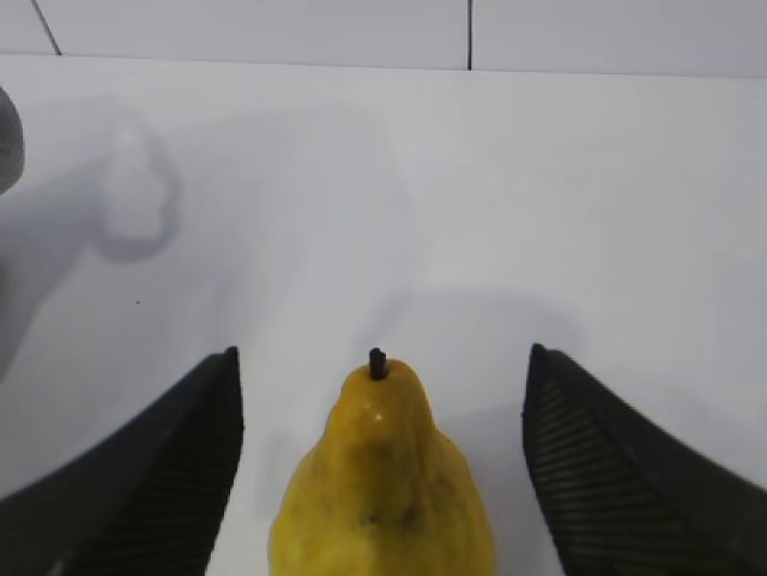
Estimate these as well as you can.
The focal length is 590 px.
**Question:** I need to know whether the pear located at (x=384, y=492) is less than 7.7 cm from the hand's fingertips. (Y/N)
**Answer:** Y.

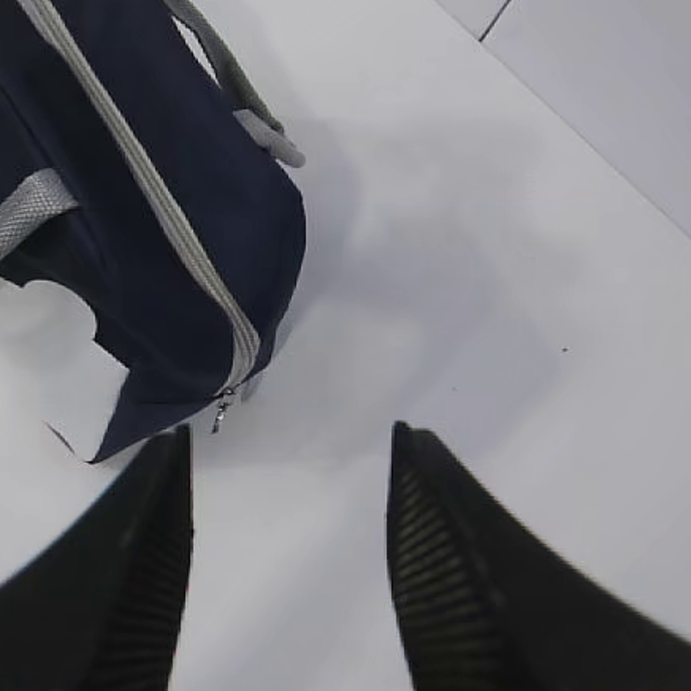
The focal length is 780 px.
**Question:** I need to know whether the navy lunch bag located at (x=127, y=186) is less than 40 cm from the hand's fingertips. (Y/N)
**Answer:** Y.

